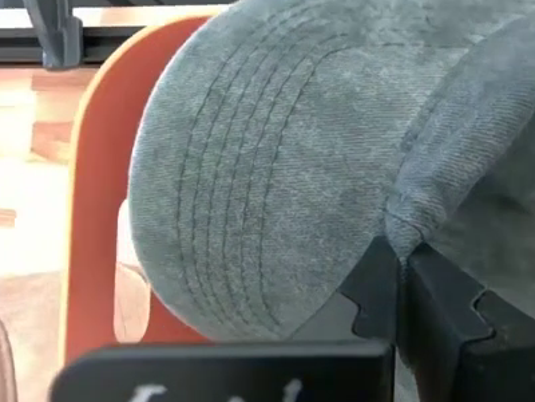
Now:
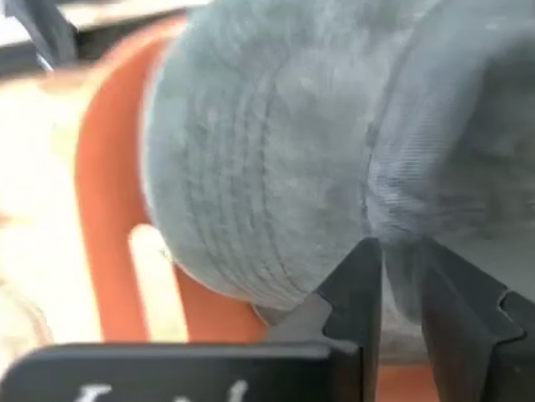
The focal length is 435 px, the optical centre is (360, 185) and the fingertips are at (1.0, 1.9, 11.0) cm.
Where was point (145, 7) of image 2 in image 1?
[164, 15]
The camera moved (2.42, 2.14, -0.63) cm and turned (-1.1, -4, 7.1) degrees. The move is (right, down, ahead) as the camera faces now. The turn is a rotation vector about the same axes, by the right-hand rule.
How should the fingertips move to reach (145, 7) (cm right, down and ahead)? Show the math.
In image 1: (164, 15)
Lens distortion: small
With the camera's turn undone = (164, 15) rotated by (1.1, 4, -7.1) degrees = (179, 34)
Parallax in x = 179 - 145 = 34 px
Pixels from centre = 179 - 360 = -181 px
Depth = (focal length * move right - pixels from centre * move ahead) / parallax = (435 * 2.42 - (-181) * (-0.63)) / 34 = (1052.7 - 114.03) / 34 = 938.67 / 34 = 27.6 cm
Right of the camera ~ -13.9 cm
Down from the camera ~ -11.4 cm
Offset = (right, down, depth) - fingertips = (-13.9, -11.4, 27.6) - (1.0, 1.9, 11.0) = (-14.9, -13.3, 16.6) cm
Between the fingers? no
